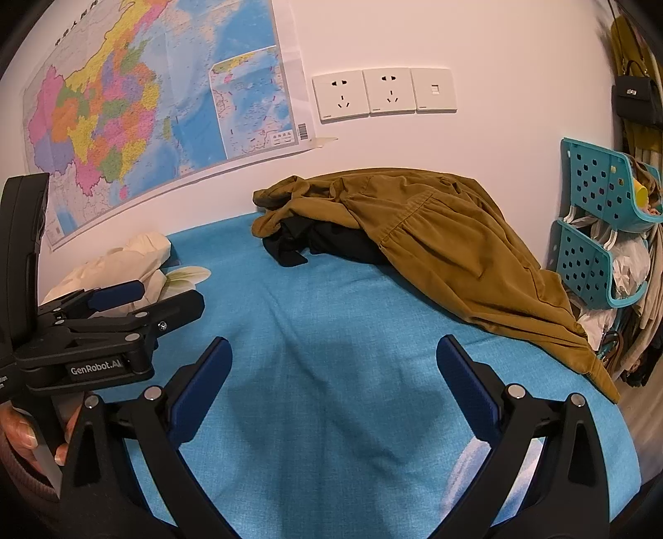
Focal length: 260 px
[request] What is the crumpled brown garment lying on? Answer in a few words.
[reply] a blue cloth-covered surface
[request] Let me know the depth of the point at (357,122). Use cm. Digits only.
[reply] 38.6
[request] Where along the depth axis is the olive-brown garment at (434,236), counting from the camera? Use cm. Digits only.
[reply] 24.8
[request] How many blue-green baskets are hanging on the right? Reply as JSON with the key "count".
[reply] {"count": 2}
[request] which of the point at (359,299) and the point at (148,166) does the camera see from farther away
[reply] point at (148,166)
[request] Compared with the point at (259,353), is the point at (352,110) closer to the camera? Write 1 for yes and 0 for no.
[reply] 0
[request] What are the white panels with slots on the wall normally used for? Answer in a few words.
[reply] plugging in electrical devices
